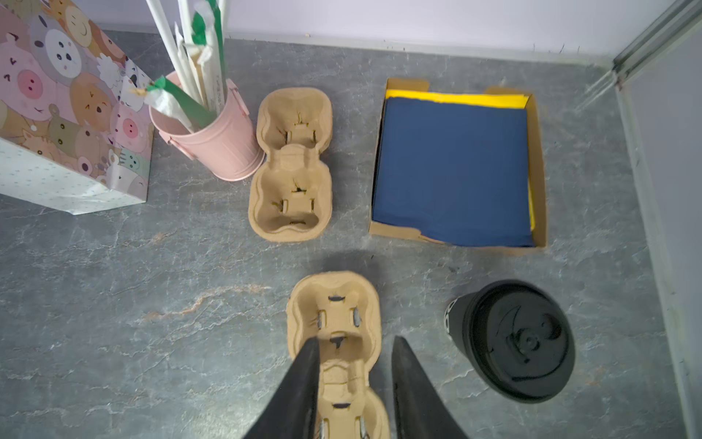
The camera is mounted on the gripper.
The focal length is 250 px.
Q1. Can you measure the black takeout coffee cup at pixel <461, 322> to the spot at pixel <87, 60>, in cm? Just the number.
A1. 52.5

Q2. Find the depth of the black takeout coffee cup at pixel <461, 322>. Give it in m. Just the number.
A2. 0.234

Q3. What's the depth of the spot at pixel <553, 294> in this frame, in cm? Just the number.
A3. 32.0

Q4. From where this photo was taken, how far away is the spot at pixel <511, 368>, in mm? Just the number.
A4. 192

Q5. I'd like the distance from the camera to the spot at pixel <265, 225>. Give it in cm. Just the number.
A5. 31.7

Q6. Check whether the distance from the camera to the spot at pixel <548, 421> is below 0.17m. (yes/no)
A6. No

